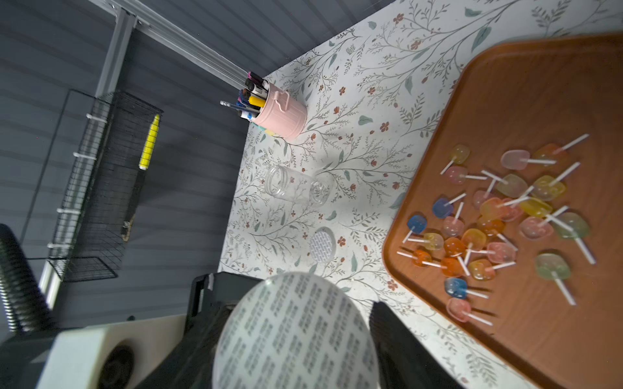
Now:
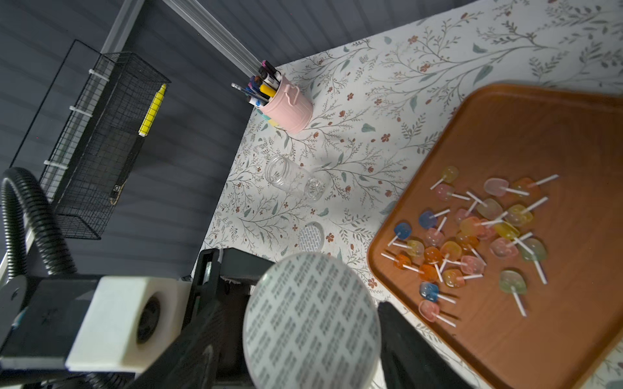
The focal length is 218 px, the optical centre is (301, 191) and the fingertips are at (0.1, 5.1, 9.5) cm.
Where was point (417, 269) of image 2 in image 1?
[438, 265]
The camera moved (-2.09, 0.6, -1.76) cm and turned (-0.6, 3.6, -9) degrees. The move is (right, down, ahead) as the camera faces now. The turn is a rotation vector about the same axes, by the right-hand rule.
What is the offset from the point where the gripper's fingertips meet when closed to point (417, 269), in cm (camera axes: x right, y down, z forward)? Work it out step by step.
Match in image 1: (438, 265)
Lens distortion: small, but non-square pixels can throw off triangulation
Depth ≈ 29.9 cm
Right of the camera ≈ 15.9 cm
Down from the camera ≈ 10.1 cm
From the fingertips = (right, down, depth) − fingertips = (15.9, 10.1, 29.9) − (0.1, 5.1, 9.5) = (15.8, 5.0, 20.4) cm
Between the fingers? no
